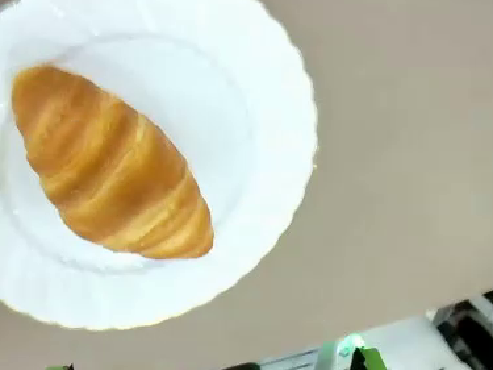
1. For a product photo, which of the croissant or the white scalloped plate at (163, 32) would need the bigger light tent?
The white scalloped plate.
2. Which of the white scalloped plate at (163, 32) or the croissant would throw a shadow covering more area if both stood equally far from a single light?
The white scalloped plate.
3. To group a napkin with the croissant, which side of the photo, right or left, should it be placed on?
Left.
